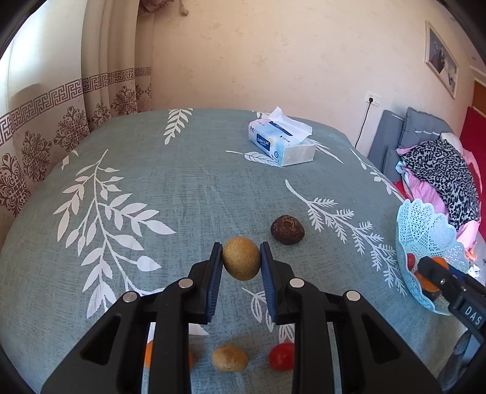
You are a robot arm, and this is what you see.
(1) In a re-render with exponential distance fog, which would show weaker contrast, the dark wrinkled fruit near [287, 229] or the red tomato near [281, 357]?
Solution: the dark wrinkled fruit
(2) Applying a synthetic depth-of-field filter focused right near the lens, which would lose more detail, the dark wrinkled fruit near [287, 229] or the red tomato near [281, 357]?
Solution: the dark wrinkled fruit
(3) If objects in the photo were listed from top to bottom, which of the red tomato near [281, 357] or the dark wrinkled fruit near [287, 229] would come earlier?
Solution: the dark wrinkled fruit
